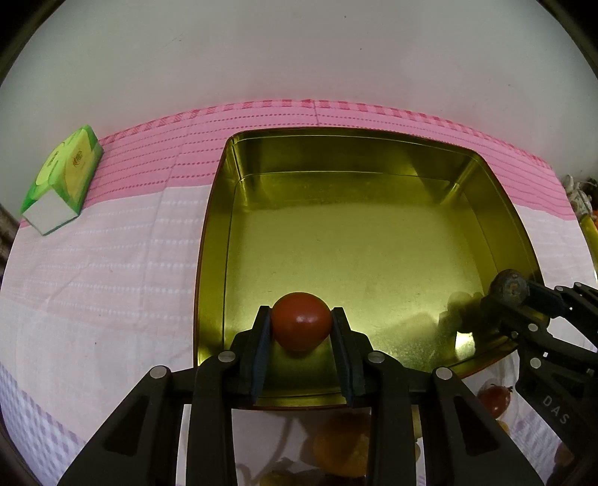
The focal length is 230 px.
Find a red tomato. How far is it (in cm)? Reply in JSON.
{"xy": [301, 326], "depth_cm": 10.3}
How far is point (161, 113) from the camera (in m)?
0.251
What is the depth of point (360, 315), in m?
0.143
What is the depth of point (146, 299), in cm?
14.2
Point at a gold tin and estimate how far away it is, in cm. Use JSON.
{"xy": [373, 239], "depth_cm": 17.0}
